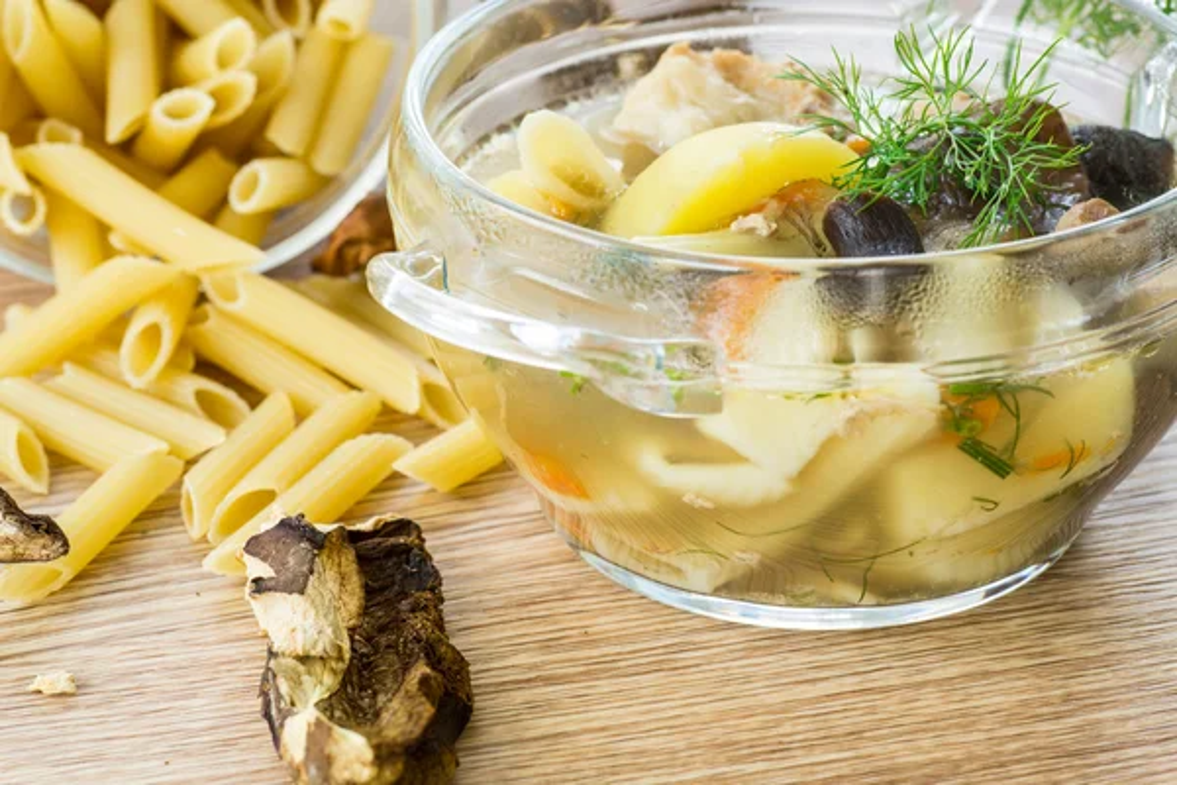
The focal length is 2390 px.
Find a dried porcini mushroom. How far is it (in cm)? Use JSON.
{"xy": [358, 238], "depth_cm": 49.3}
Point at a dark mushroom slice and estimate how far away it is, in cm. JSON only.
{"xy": [1125, 165], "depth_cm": 38.2}
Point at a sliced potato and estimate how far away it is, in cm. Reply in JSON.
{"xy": [1040, 460], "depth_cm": 34.7}
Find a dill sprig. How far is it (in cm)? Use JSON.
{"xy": [948, 130], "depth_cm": 36.4}
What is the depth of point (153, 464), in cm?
41.4
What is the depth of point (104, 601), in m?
0.393
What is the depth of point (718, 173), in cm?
35.1
